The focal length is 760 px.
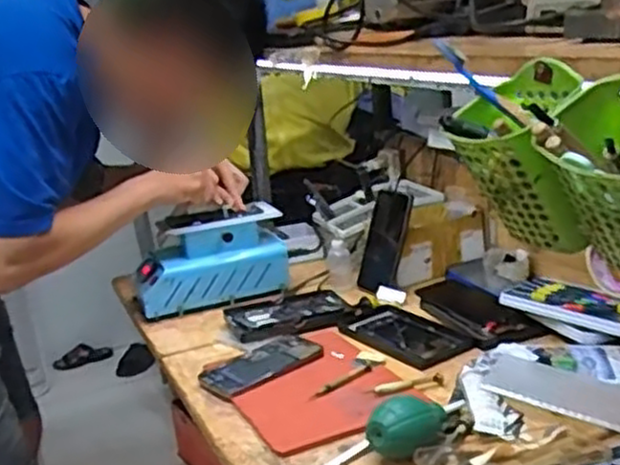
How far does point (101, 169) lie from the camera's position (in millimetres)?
1285

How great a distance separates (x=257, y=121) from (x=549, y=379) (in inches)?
27.76

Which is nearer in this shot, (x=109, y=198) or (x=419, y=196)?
(x=109, y=198)

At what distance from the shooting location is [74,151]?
1.00 metres

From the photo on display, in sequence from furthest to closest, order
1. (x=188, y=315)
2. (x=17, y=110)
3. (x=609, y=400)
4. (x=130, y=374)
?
(x=130, y=374) > (x=188, y=315) > (x=17, y=110) > (x=609, y=400)

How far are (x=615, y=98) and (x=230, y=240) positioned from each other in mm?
725

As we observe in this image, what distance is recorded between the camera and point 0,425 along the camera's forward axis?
3.575ft

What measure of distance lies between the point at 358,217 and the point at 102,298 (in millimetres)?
1335

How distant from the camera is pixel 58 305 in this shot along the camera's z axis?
2205 mm

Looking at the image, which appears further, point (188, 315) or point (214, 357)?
point (188, 315)

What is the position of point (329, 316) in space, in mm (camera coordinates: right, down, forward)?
(27, 118, 1073)

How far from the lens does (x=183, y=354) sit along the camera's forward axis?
103.1 centimetres

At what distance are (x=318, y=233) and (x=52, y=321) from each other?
48.36 inches

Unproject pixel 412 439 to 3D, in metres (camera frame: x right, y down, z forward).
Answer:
(0.099, 0.201, 0.741)

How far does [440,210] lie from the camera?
50.54 inches

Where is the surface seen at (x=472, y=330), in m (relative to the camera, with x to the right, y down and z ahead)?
(0.212, 0.129, 1.005)

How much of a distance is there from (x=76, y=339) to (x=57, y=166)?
5.150 ft

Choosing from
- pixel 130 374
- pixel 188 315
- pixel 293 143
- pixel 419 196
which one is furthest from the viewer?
pixel 130 374

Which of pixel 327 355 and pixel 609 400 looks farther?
pixel 327 355

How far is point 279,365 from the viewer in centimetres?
95.4

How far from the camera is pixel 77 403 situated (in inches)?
88.08

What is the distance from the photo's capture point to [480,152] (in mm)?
578

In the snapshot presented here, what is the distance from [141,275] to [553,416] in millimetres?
678
